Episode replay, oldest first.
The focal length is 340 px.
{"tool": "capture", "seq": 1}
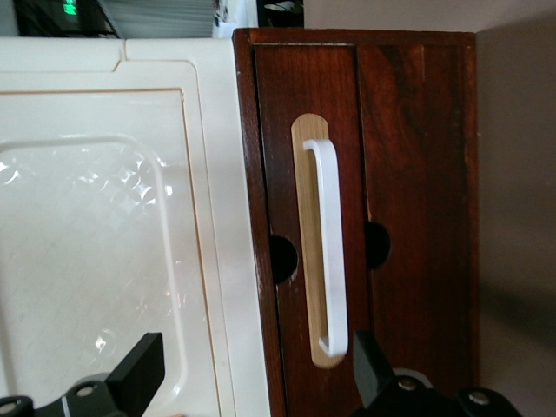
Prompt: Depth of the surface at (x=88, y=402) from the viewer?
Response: 10 centimeters

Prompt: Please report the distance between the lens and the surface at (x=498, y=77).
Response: 26 centimeters

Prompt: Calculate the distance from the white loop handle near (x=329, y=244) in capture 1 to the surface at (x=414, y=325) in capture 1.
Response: 13 centimeters

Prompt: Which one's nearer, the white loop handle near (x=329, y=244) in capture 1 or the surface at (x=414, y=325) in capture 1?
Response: The white loop handle near (x=329, y=244) in capture 1

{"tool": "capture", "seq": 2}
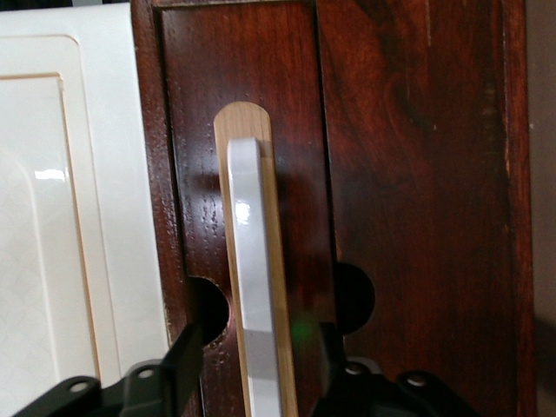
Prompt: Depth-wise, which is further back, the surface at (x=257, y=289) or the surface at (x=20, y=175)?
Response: The surface at (x=20, y=175)

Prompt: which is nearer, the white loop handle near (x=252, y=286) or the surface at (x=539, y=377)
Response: The white loop handle near (x=252, y=286)

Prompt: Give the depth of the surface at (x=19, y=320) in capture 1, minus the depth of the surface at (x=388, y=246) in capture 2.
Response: 5 centimeters

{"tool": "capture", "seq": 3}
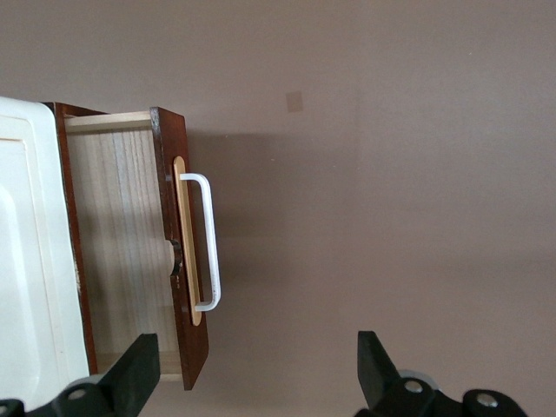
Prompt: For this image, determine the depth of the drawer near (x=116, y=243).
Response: 41 centimeters

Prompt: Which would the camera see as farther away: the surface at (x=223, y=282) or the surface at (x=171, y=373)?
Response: The surface at (x=223, y=282)

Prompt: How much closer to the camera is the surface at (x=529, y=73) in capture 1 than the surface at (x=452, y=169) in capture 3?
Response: 26 centimeters

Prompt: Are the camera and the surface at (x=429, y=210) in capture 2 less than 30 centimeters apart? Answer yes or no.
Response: Yes

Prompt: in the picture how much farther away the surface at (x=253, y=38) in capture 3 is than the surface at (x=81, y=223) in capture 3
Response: 11 centimeters

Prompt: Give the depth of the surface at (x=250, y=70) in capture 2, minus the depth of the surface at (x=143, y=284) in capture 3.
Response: -25 centimeters

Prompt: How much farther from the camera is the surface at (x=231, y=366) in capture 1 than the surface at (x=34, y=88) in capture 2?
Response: 10 centimeters

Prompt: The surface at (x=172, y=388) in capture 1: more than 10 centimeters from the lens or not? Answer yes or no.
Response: Yes

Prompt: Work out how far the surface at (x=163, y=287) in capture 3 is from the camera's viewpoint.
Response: 42 centimeters

